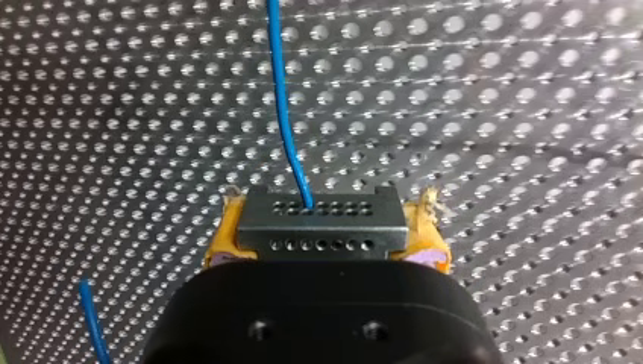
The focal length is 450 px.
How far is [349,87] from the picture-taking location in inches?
11.41

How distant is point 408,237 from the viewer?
0.401 feet

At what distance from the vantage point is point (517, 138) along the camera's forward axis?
269mm

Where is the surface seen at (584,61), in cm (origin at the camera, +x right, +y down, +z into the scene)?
(14.1, -6.7, 24.3)

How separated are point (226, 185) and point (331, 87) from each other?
11.8 centimetres

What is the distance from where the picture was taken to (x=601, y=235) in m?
0.275

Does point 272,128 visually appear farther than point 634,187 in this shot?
Yes

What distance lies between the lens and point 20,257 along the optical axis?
1.557 feet

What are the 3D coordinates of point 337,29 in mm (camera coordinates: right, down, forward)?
(11, -96, 278)

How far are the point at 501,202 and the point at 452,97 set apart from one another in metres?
0.074

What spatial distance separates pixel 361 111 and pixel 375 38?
46 mm

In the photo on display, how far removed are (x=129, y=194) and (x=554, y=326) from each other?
34.3cm

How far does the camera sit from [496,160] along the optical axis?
0.278 metres

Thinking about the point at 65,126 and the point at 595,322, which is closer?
the point at 595,322

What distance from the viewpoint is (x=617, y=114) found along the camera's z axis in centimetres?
24.7

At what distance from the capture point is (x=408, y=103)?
281 millimetres

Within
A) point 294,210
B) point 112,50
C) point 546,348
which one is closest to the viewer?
point 294,210

